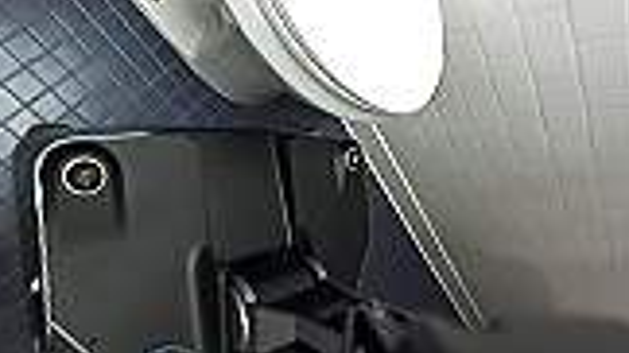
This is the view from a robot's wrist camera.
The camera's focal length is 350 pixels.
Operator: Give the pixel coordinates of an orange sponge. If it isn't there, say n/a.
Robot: n/a
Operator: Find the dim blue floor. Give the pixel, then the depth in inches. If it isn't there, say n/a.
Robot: 44,60, 25.9 inches
